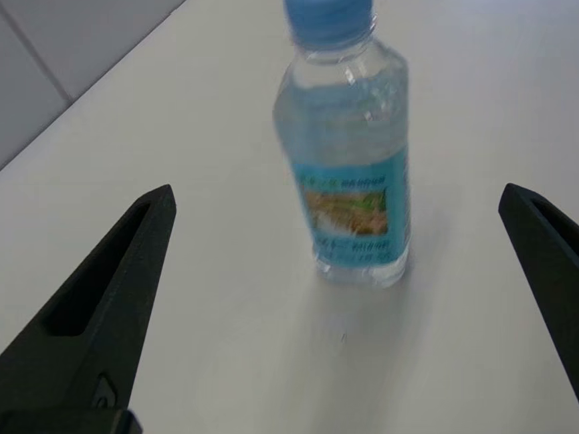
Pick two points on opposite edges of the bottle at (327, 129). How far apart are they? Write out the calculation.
True size ≈ 6.1 cm
Edge pixels: (276, 130), (407, 128)
Apparent size = √((407 - 276)² + (130 - 128)²) = 131 px
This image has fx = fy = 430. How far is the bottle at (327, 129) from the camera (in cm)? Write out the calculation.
Distance = focal length · true size / apparent size = 430 · 6.1 / 131 = 20.0 cm
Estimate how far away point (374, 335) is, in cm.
25.2
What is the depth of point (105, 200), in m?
0.369
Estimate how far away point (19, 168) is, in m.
0.425
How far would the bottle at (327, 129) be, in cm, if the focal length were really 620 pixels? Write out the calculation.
Distance = focal length · true size / apparent size = 620 · 6.1 / 131 = 28.9 cm
